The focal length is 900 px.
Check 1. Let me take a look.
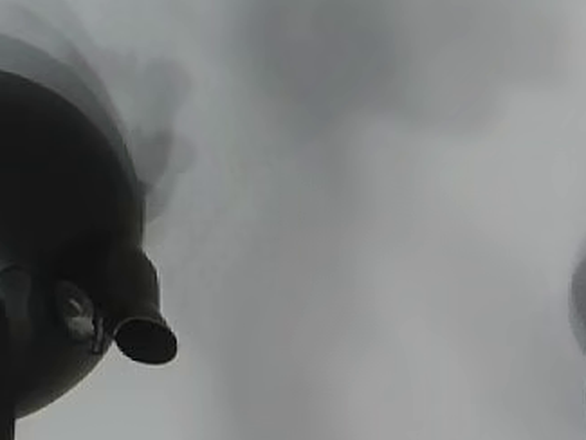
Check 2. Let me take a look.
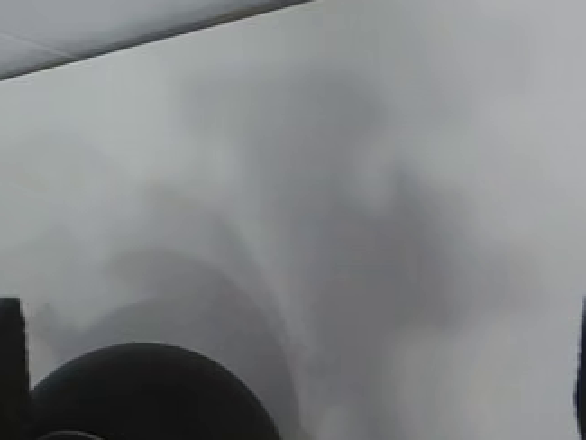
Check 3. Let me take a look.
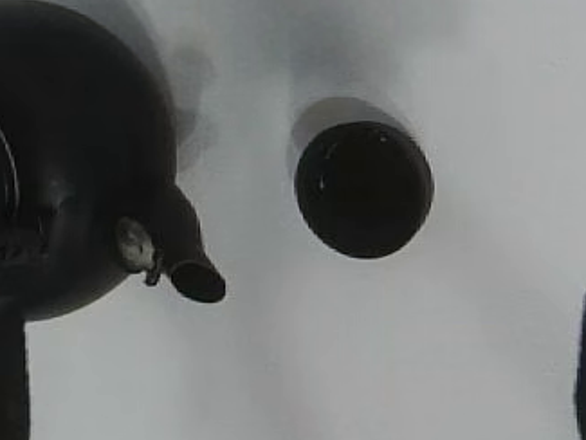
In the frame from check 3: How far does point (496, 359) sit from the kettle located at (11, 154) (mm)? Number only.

186

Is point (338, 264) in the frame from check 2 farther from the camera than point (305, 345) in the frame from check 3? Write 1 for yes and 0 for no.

1

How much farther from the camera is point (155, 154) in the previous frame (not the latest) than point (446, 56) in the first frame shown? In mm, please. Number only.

214

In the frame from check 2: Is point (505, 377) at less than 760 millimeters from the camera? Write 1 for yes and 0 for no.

1

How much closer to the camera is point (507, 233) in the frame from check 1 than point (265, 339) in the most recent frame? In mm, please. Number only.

92

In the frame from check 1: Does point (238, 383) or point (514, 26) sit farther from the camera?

point (238, 383)

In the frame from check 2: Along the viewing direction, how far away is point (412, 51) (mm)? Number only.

428

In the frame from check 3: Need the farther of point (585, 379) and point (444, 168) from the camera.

point (444, 168)

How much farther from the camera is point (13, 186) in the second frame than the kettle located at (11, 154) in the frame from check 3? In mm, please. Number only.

236

